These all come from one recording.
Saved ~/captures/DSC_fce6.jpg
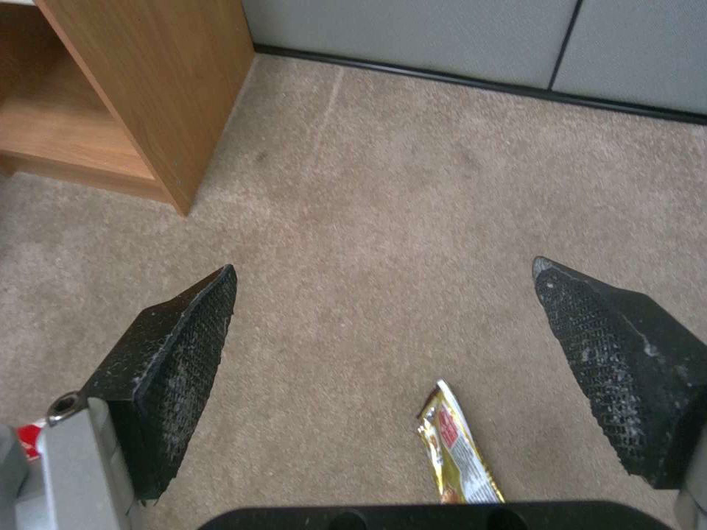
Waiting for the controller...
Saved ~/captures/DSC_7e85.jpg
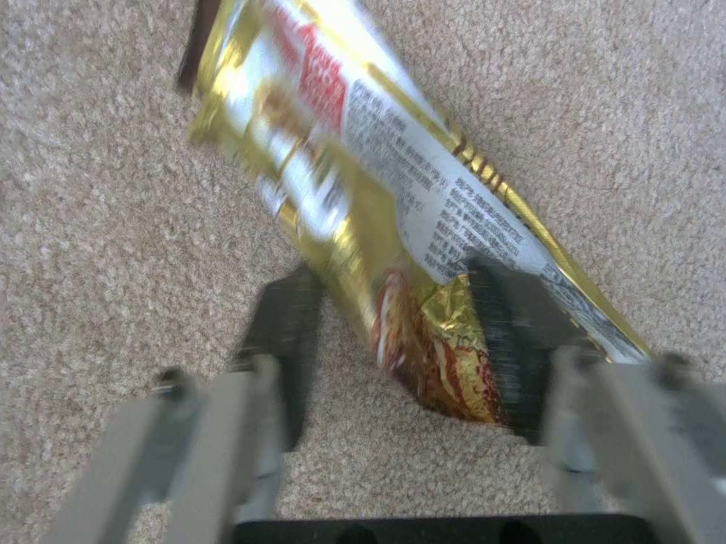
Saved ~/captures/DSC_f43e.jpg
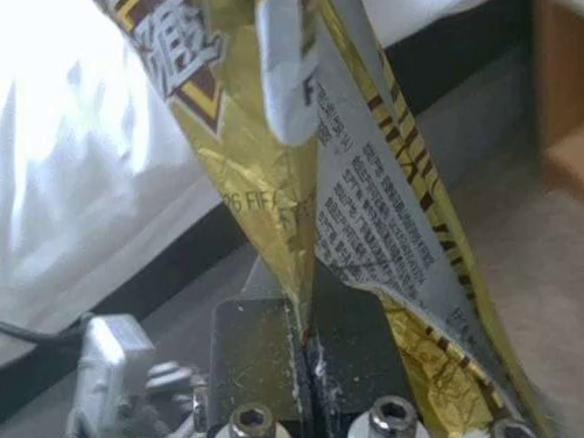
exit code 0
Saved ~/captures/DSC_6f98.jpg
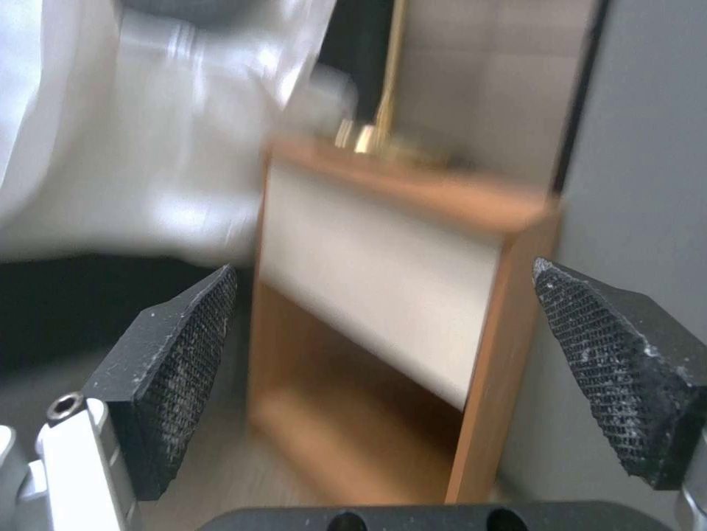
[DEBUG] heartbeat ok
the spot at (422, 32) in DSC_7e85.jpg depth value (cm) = 15.1
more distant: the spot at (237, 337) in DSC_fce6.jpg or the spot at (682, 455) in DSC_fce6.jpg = spot at (237, 337) in DSC_fce6.jpg
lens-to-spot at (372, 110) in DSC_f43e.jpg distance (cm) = 12.8
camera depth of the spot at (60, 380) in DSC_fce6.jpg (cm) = 50.4
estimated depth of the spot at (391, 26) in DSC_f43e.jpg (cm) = 67.1
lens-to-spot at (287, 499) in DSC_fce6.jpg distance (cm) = 43.5
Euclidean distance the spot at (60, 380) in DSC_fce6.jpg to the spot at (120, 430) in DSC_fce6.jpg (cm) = 57.4
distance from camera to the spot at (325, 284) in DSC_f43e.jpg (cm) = 12.5
